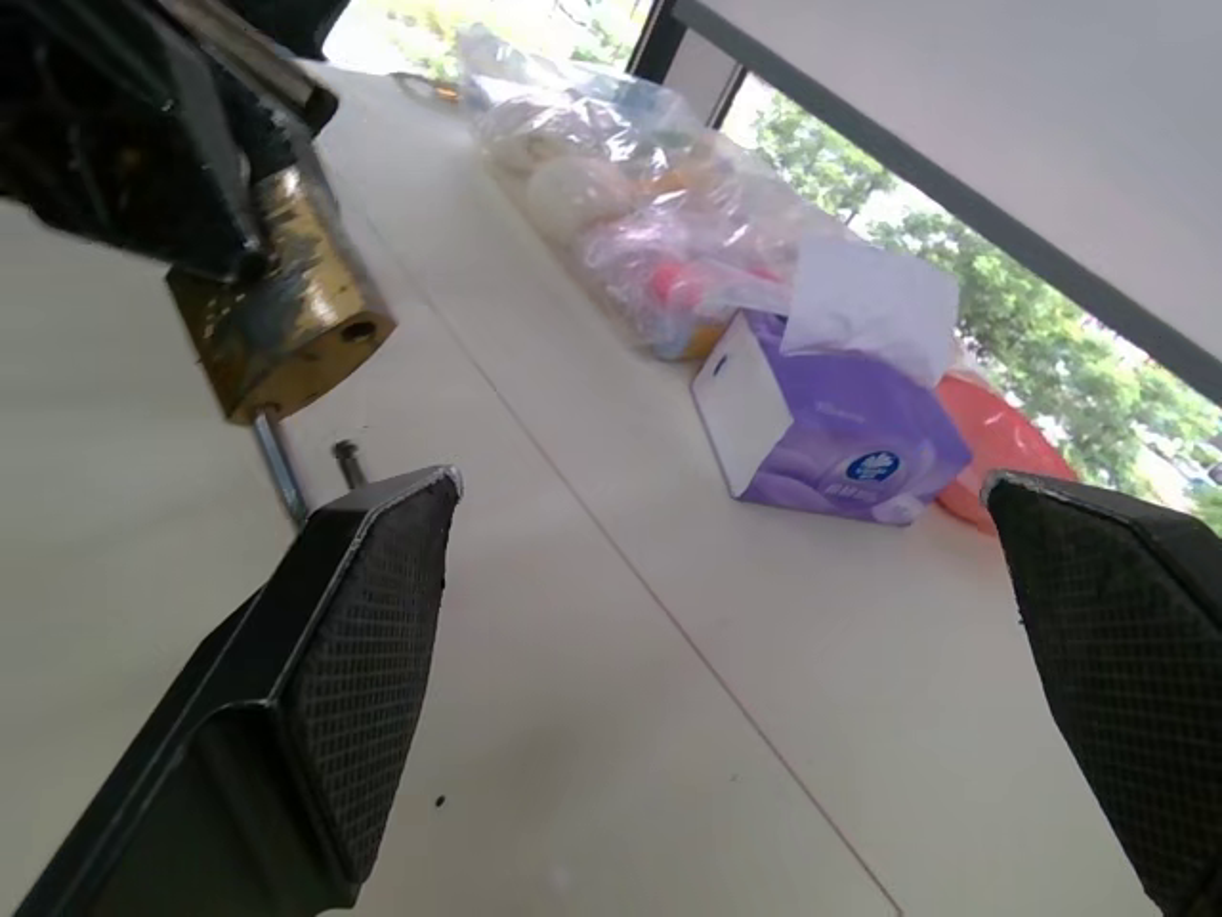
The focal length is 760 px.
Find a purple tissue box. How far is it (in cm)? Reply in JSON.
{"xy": [839, 428], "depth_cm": 39.4}
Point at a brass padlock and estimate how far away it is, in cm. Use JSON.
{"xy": [289, 304], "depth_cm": 10.6}
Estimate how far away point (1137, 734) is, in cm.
7.1
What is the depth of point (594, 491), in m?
0.371
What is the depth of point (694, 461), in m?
0.425
